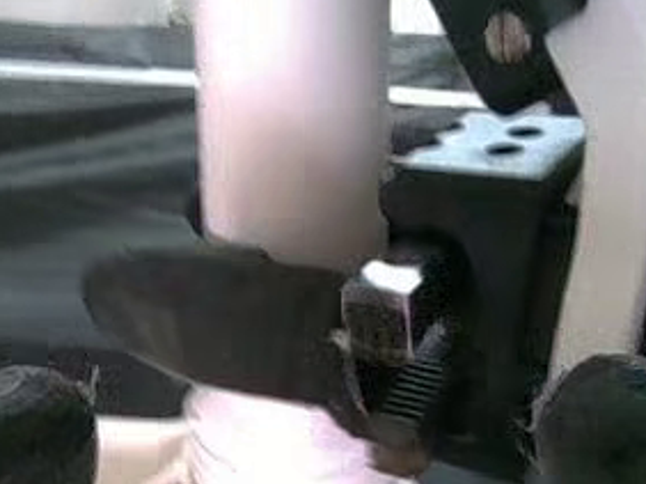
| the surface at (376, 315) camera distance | 14.5 cm |
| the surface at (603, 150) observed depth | 13.8 cm |
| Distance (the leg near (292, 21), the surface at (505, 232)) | 4.8 cm |
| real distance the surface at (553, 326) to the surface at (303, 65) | 5.8 cm |
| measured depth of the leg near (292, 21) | 15.6 cm |
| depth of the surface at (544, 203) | 14.2 cm |
